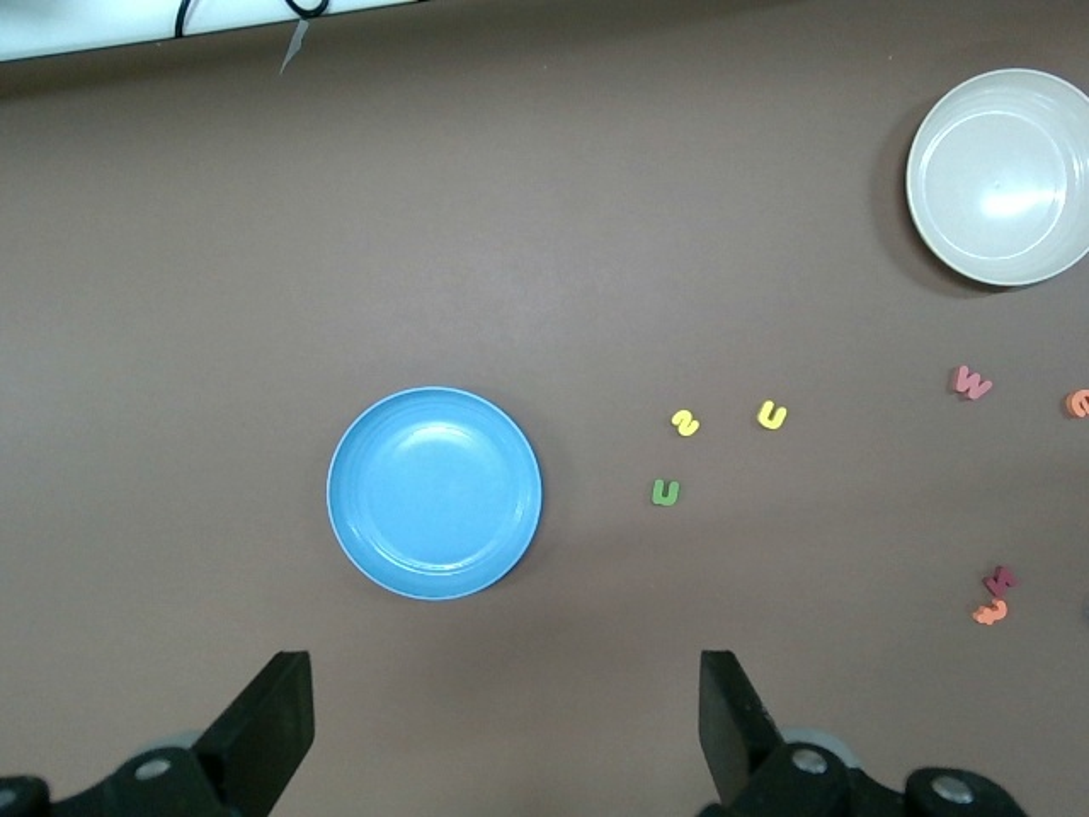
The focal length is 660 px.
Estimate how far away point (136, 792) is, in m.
0.10
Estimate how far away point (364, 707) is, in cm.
64.0
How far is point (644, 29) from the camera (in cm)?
61.6
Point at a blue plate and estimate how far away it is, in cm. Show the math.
Location: (433, 497)
Edges: (332, 459), (535, 527)
Span in the image = √((535 − 332)² + (527 − 459)²) = 214 px
Actual span ≈ 19.9 cm
Depth = focal length × actual span / span in the image = 660 × 19.9 / 214 = 61.4 cm
